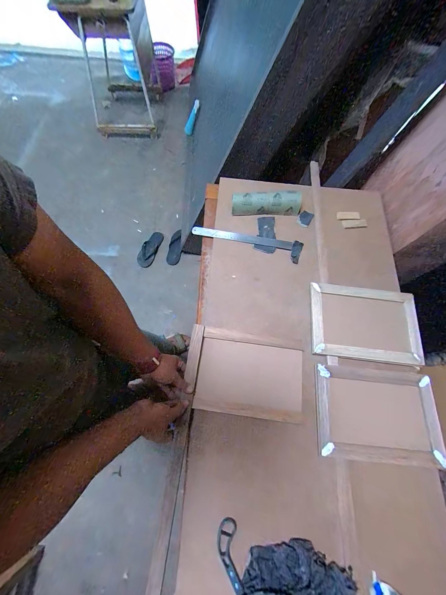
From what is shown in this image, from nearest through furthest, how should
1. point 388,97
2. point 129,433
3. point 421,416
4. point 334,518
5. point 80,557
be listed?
point 129,433, point 334,518, point 421,416, point 388,97, point 80,557

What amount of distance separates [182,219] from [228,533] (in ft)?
5.332

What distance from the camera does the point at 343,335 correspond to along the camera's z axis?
2.157ft

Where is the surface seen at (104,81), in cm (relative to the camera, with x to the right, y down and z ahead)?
(-102.1, -186.1, 197.7)

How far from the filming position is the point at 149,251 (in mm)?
1567

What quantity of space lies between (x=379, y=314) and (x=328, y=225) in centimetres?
33.8

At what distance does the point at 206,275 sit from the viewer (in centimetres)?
70.8

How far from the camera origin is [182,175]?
1786 mm

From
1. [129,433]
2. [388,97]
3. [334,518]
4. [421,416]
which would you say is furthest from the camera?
[388,97]

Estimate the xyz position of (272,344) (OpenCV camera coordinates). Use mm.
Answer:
(136, 129, 630)

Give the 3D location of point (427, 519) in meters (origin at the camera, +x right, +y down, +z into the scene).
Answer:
(0.478, 0.519, 0.537)

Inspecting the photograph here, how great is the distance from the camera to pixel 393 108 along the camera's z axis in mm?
829

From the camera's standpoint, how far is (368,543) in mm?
560

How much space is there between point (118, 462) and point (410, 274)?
1.591 meters

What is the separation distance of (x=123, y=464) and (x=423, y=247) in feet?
5.308

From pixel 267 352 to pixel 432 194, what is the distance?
0.704 meters

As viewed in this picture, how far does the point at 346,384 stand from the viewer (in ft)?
1.942

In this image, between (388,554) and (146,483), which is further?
(146,483)

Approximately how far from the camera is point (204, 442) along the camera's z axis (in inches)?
21.62

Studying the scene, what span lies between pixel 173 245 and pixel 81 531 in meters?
1.594

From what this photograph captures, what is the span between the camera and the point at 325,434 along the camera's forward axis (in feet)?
1.786

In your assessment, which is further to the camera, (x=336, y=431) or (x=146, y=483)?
(x=146, y=483)

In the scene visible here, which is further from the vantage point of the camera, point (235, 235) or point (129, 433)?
point (235, 235)
